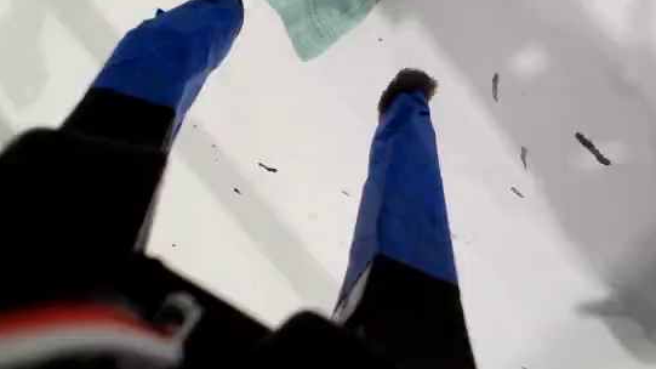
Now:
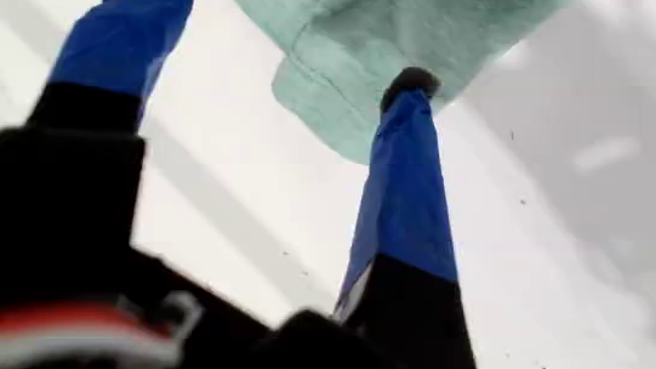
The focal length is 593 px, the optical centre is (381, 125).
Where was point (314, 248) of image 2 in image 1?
[220, 114]
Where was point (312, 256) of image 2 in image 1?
[219, 125]
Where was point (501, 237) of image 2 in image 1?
[374, 77]
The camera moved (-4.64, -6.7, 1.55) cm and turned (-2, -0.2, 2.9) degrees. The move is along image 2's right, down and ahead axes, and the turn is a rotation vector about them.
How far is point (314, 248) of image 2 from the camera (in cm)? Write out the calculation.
Same point in image 1: (220, 114)
Lens distortion: small
Corrected for the turn = (220, 114) rotated by (2, 0.2, -2.9) degrees = (221, 101)
Shift in y = 101 − 248 = -147 px
Pixels from centre = 101 − 125 = -24 px
Depth = (focal length × move down − pixels from centre × move ahead) ÷ shift = (593 × (-6.7) − (-24) × 1.55) ÷ (-147) = (-3973.1 − (-37.2)) ÷ (-147) = -3935.9 ÷ (-147) = 26.8 cm
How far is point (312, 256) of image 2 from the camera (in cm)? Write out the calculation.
Same point in image 1: (219, 125)
Lens distortion: small
Corrected for the turn = (219, 125) rotated by (2, 0.2, -2.9) degrees = (221, 112)
Shift in y = 112 − 256 = -144 px
Pixels from centre = 112 − 125 = -13 px
Depth = (focal length × move down − pixels from centre × move ahead) ÷ shift = (593 × (-6.7) − (-13) × 1.55) ÷ (-144) = (-3973.1 − (-20.15)) ÷ (-144) = -3952.95 ÷ (-144) = 27.5 cm
